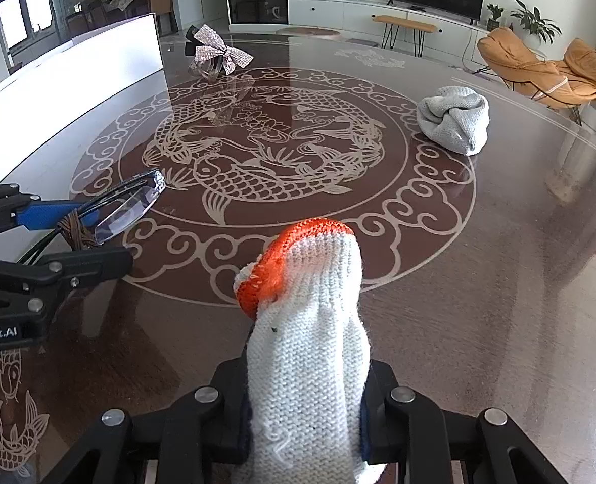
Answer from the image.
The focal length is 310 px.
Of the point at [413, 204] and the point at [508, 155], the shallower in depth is the point at [413, 204].
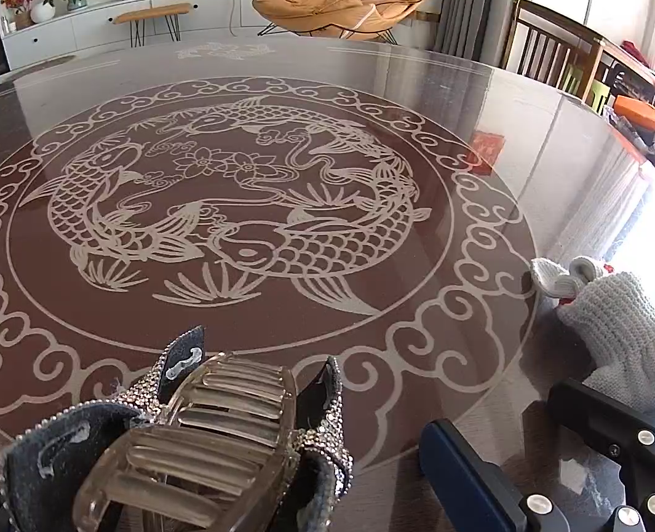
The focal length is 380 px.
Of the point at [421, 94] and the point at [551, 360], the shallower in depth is the point at [551, 360].
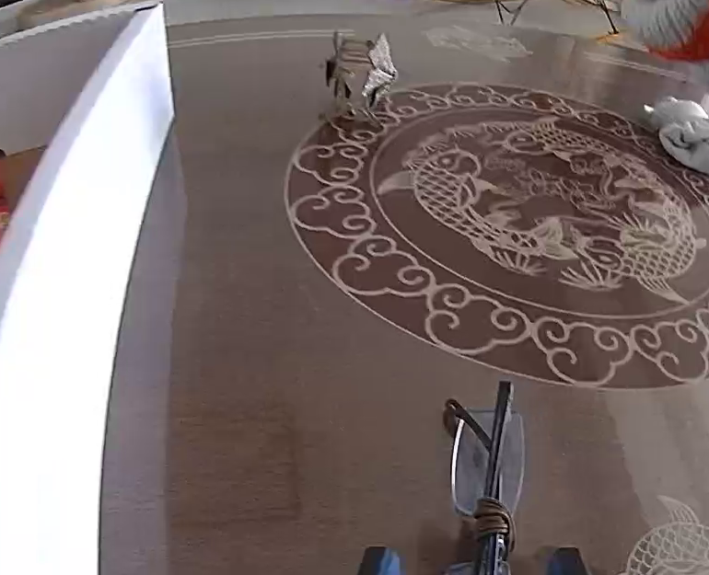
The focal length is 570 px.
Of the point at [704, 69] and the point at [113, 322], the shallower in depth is the point at [704, 69].
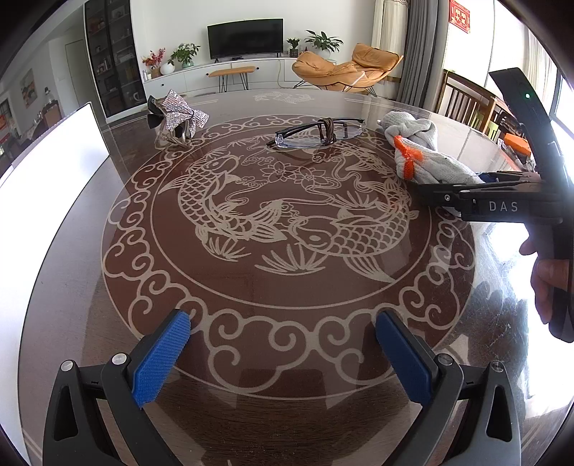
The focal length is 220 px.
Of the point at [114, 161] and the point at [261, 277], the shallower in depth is the point at [261, 277].
